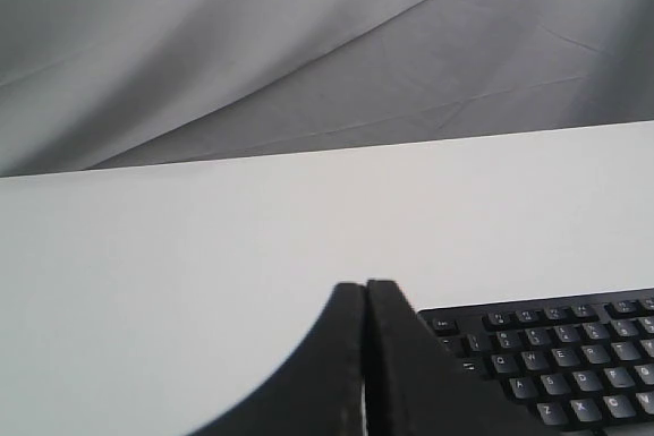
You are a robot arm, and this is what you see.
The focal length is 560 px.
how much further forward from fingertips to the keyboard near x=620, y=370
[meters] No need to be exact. ~0.17 m
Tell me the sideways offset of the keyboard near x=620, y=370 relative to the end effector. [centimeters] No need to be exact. 15 cm right
